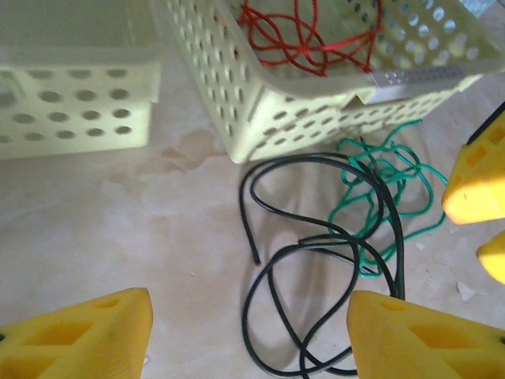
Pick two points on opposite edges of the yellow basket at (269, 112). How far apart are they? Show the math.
Real size ≈ 19.8 cm
Opposite edges: (196, 81), (475, 81)
Apparent size = 475 − 196 = 279 px
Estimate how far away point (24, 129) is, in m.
0.15
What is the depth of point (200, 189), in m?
0.20
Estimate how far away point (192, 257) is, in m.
0.18
